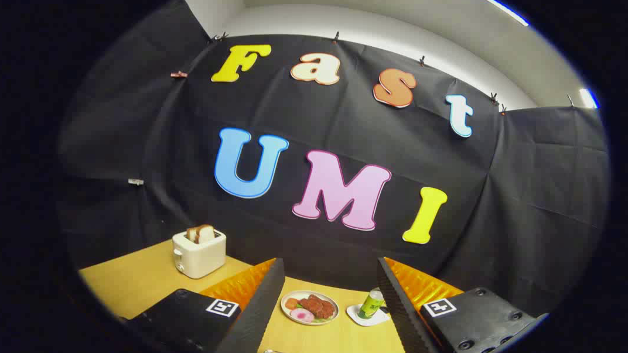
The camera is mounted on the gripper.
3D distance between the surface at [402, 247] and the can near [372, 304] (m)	0.374
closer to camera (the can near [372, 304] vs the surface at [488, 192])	can near [372, 304]
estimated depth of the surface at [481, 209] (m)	0.673
